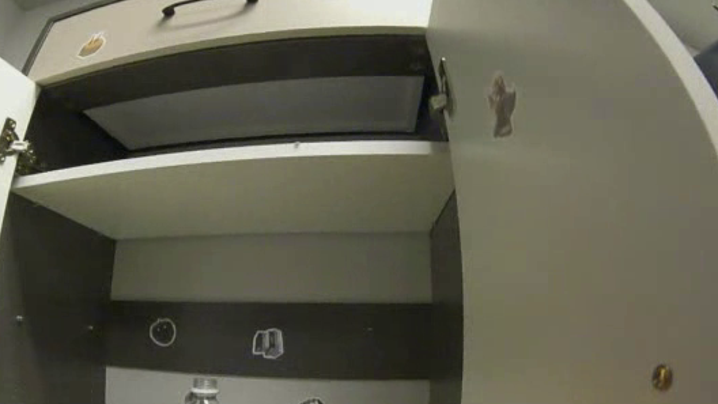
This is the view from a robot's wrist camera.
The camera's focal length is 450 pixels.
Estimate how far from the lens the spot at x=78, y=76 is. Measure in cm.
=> Close to 43.3 cm.
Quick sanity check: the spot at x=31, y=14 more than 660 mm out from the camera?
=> Yes.
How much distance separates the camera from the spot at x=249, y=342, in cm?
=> Approximately 52.4 cm.
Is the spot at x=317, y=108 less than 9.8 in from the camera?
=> No.
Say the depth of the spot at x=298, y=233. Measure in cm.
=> I'd estimate 58.8 cm.
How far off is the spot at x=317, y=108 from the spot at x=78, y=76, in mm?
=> About 318 mm, straight-line.
